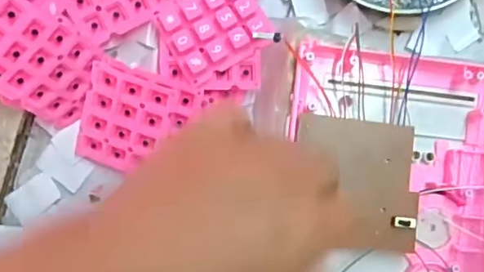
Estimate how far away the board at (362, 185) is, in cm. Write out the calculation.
Opposite edges: (355, 119), (355, 248)
Physical span ≈ 7.3 cm
Span in the image = 248 − 119 = 129 px
Focal length ≈ 520 px
Distance = focal length × physical span ÷ span in the image = 520 × 7.3 ÷ 129 = 29.4 cm
